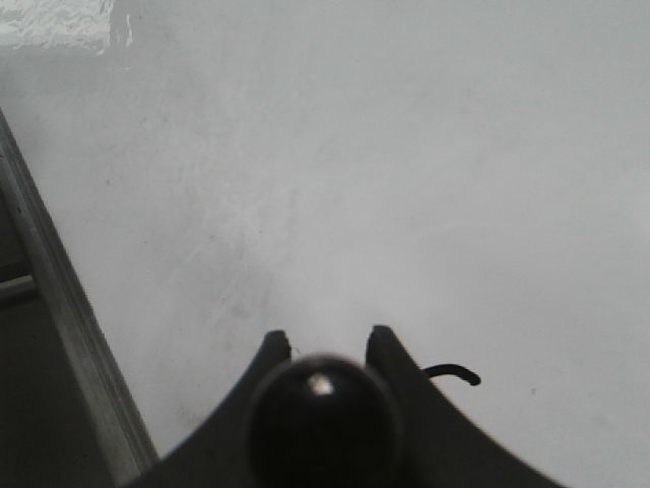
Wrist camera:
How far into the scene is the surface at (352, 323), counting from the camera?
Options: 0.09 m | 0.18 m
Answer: 0.18 m
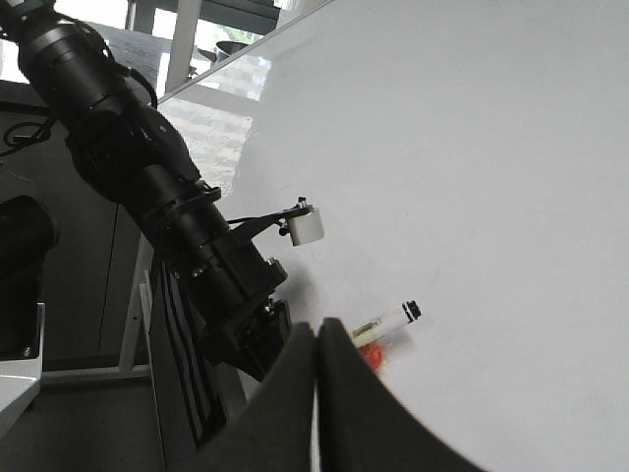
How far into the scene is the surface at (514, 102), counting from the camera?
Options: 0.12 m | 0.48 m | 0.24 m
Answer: 0.48 m
